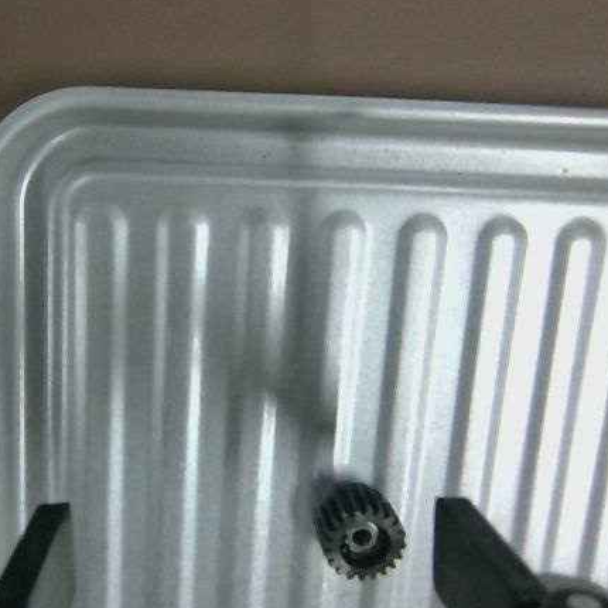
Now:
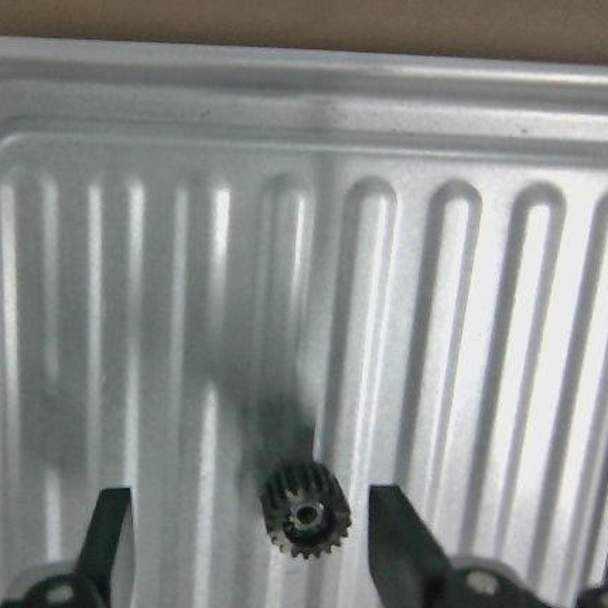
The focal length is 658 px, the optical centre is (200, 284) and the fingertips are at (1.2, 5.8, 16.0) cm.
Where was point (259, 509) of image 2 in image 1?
[314, 532]
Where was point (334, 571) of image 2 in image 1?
[386, 594]
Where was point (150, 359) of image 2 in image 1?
[211, 386]
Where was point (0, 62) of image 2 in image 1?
[81, 110]
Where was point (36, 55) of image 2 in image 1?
[114, 104]
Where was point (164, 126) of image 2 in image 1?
[229, 167]
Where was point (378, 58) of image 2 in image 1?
[432, 105]
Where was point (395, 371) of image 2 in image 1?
[445, 397]
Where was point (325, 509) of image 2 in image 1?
[380, 531]
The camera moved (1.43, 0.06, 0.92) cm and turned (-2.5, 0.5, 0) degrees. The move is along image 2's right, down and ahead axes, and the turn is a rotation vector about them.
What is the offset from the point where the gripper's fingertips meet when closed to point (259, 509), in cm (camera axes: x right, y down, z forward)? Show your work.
Match in image 1: (314, 532)
Lens distortion: small
Corrected for the turn = (314, 532) rotated by (2.5, -0.5, 0) degrees = (306, 499)
Parallax in x = 306 − 259 = 47 px
Pixels from centre = 306 − 200 = 106 px
Depth = (focal length × move right − pixels from centre × move ahead) ÷ parallax = (658 × 1.43 − 106 × 0.92) ÷ 47 = (940.94 − 97.52) ÷ 47 = 843.42 ÷ 47 = 17.9 cm
Right of the camera = (x − centre x) × depth ÷ focal length = (259 − 200) × 17.9 ÷ 658 = 1.6 cm
Down from the camera = (y − centre y) × depth ÷ focal length = (509 − 284) × 17.9 ÷ 658 = 6.1 cm
From the fingertips = (right, down, depth) − fingertips = (1.6, 6.1, 17.9) − (1.2, 5.8, 16.0) = (0.4, 0.3, 1.9) cm
If I closed now, would that point be between the fingertips? no
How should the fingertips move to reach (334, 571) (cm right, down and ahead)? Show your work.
Match in image 1: (386, 594)
Lens distortion: small
Corrected for the turn = (386, 594) rotated by (2.5, -0.5, 0) degrees = (376, 559)
Parallax in x = 376 − 334 = 42 px
Pixels from centre = 376 − 200 = 176 px
Depth = (focal length × move right − pixels from centre × move ahead) ÷ parallax = (658 × 1.43 − 176 × 0.92) ÷ 42 = (940.94 − 161.92) ÷ 42 = 779.02 ÷ 42 = 18.5 cm
Right of the camera = (x − centre x) × depth ÷ focal length = (334 − 200) × 18.5 ÷ 658 = 3.8 cm
Down from the camera = (y − centre y) × depth ÷ focal length = (571 − 284) × 18.5 ÷ 658 = 8.1 cm
From the fingertips = (right, down, depth) − fingertips = (3.8, 8.1, 18.5) − (1.2, 5.8, 16.0) = (2.6, 2.3, 2.5) cm
If I closed now, would that point be between the fingertips? no
